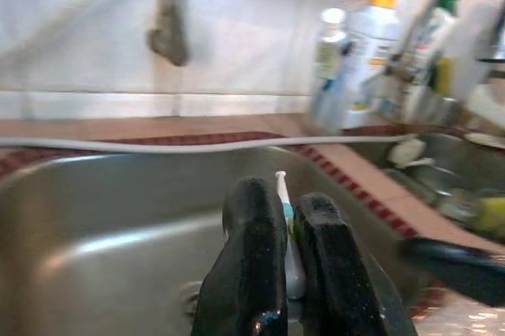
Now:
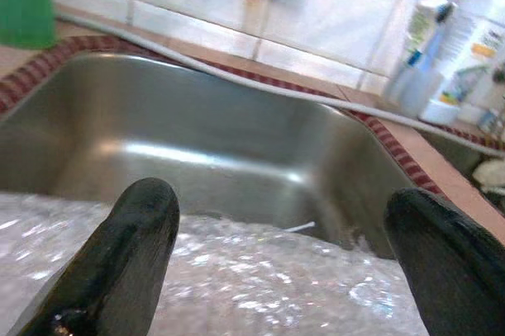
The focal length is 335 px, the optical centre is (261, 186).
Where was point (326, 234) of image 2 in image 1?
hidden
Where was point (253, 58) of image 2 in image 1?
[176, 113]
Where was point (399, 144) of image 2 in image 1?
[337, 166]
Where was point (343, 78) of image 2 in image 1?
[263, 107]
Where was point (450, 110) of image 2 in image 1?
[362, 113]
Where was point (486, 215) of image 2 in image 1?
[429, 221]
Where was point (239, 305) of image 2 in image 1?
out of view
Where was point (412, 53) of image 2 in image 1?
[323, 79]
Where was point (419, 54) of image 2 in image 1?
[331, 81]
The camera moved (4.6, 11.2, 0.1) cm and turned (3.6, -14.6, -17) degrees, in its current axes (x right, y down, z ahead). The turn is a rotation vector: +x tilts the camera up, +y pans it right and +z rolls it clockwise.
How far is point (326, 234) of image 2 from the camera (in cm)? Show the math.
Same point in image 1: hidden, so can't triangulate
Depth by eye ≈ 48.1 cm
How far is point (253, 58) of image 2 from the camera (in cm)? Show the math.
Same point in image 1: (176, 113)
Lens distortion: small
Without the rotation = (176, 113) rotated by (-3.6, 14.6, 17) degrees = (283, 128)
Parallax in y = 128 - 58 = 70 px
Pixels from centre = 128 - 186 = -58 px
Depth = (focal length × move down - pixels from centre × move ahead) / parallax = (335 × 11.2 - (-58) × 0.1) / 70 = (3752 - (-5.8)) / 70 = 3757.8 / 70 = 53.7 cm
